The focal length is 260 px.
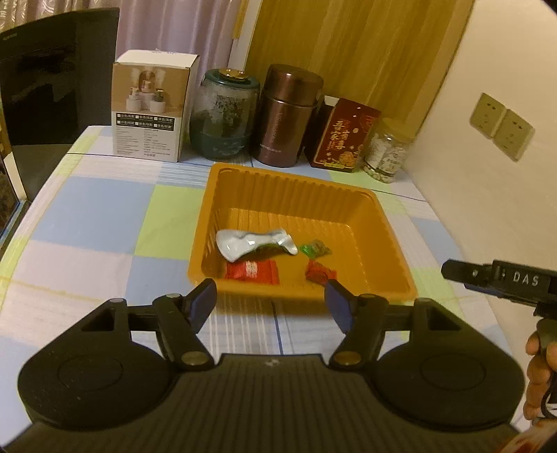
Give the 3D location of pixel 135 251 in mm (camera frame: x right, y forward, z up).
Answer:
(-175, 300, -40)

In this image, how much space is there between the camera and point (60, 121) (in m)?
0.491

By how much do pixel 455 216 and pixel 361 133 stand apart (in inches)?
12.23

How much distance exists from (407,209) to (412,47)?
0.399 metres

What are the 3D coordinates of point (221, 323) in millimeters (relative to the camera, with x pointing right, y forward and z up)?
(-56, 270, -115)

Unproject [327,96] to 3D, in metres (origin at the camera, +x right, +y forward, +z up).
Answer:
(0.119, 0.510, 0.268)

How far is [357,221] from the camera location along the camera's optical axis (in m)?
0.427

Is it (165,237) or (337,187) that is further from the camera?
(337,187)

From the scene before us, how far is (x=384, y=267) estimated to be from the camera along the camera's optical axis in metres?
0.344

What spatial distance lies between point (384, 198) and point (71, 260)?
1.959 feet

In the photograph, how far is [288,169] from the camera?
1.744 ft

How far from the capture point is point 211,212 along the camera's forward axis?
30.4cm

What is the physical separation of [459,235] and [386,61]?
0.443 metres

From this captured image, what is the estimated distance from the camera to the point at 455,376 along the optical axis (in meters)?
0.044

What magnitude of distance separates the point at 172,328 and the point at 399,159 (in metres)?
0.620

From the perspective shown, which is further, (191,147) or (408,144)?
(408,144)

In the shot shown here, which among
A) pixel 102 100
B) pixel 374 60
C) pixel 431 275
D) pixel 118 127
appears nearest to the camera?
pixel 118 127

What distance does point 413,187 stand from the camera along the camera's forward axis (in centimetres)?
64.2

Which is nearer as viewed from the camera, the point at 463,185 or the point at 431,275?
the point at 431,275

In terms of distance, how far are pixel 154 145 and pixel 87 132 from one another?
213mm

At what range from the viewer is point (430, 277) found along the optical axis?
0.404 meters

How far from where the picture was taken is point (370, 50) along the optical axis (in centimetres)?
45.9

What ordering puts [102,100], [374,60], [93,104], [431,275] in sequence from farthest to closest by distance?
[102,100]
[93,104]
[374,60]
[431,275]
